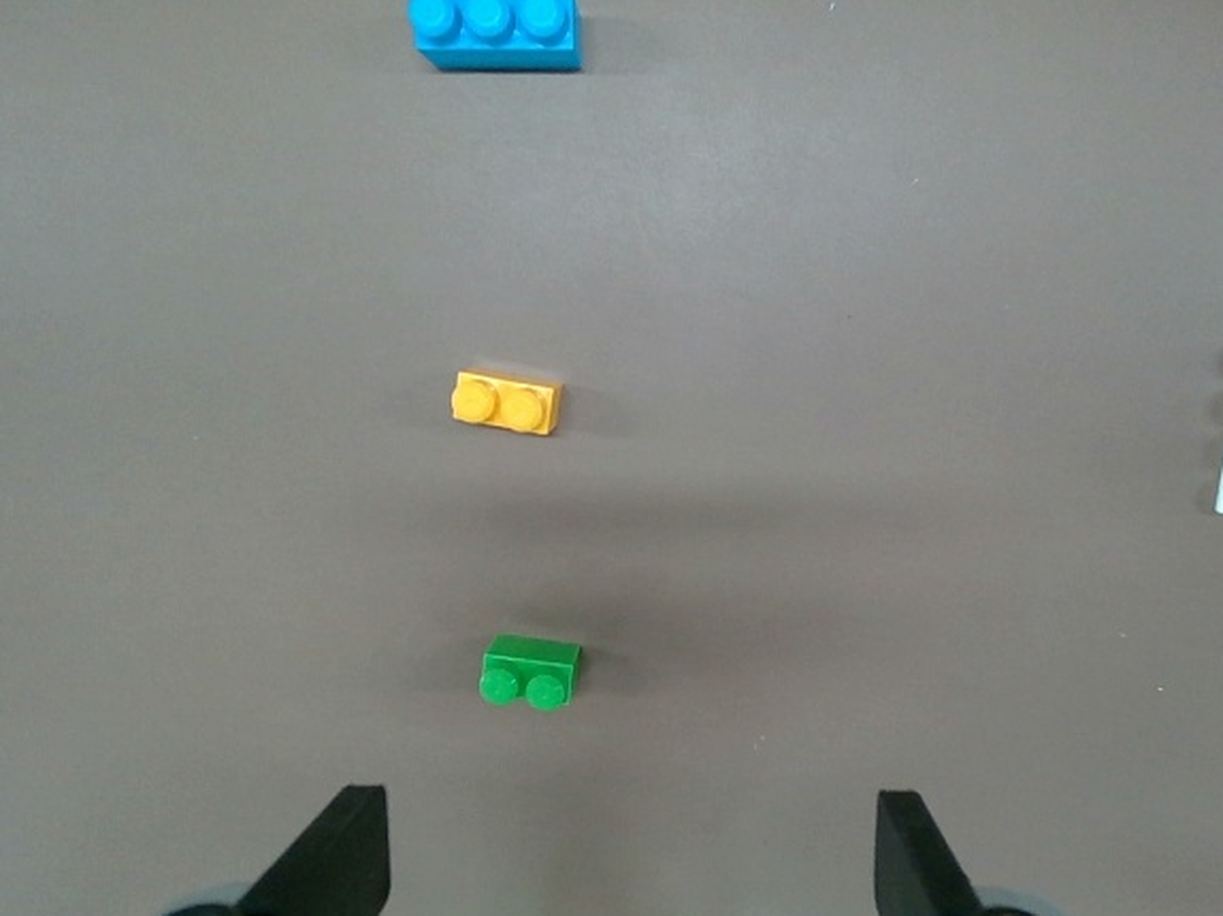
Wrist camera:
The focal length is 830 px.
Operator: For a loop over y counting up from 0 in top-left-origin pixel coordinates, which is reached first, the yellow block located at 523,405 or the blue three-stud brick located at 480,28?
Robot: the blue three-stud brick
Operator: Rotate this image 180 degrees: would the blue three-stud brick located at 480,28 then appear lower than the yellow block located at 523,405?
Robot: yes
